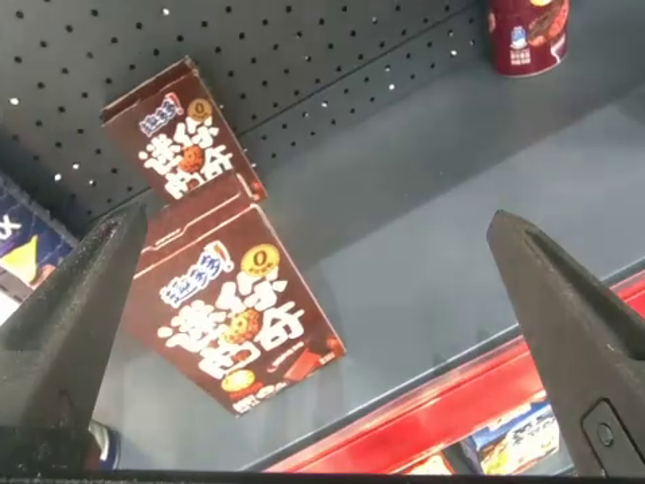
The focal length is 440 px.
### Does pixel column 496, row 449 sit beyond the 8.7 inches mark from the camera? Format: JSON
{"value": true}

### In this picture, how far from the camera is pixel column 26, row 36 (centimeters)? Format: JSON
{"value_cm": 33.4}

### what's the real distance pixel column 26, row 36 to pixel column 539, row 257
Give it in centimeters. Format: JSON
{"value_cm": 40.3}

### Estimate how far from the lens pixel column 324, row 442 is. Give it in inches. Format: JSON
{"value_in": 11.3}

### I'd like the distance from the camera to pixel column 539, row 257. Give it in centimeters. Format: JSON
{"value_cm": 10.1}

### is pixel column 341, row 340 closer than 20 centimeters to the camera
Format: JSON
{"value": false}

